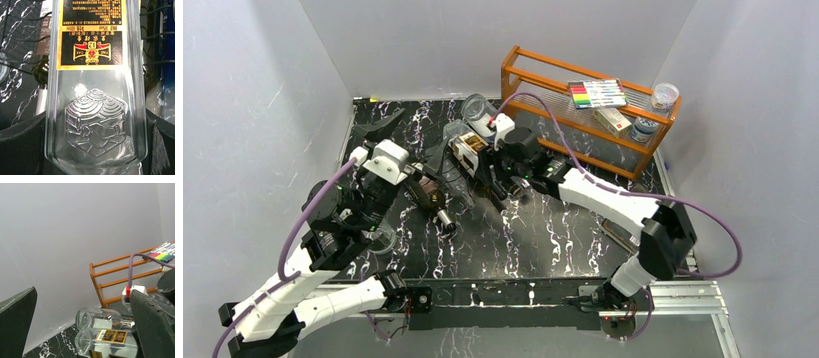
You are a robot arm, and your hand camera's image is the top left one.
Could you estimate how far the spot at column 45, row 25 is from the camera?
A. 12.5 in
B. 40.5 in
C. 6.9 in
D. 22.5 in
A. 12.5 in

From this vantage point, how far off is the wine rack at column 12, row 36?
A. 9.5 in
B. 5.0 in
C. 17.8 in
C. 17.8 in

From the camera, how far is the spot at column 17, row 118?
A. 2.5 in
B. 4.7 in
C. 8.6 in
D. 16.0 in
D. 16.0 in

